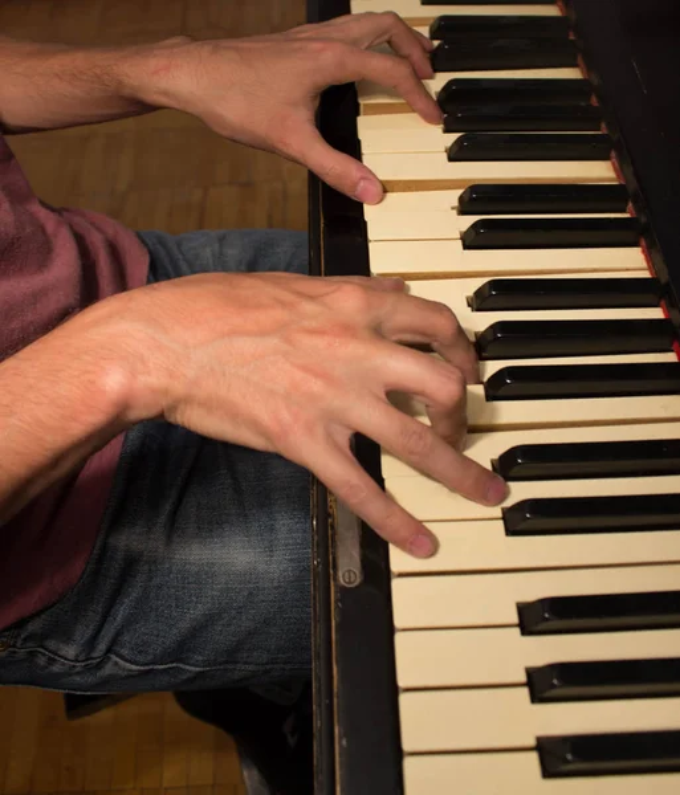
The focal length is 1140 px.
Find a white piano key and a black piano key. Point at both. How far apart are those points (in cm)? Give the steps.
White piano key: pixel (491, 261), depth ≈ 57.7 cm
Black piano key: pixel (574, 339), depth ≈ 54.3 cm
Difference in the image plane ≈ 5.4 cm
Depth difference = 57.7 − 54.3 = 3.4 cm
Total distance = √(difference in the image plane² + depth difference²) = √(5.4² + 3.4²) = 6.4 cm
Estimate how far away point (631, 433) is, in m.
0.525
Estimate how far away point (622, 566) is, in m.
0.492
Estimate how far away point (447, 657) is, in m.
0.473
